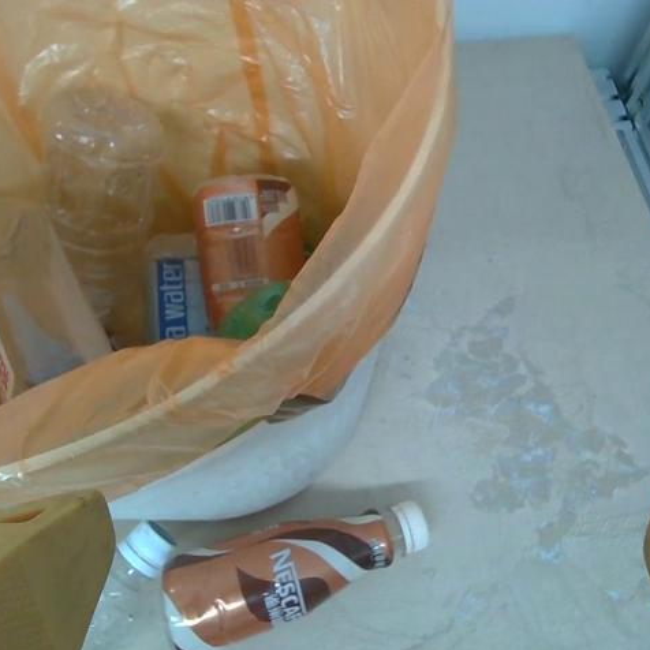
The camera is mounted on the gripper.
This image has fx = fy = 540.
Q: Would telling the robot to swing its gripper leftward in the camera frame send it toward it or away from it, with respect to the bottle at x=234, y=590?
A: toward it
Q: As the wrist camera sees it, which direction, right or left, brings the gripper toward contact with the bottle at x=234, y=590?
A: left
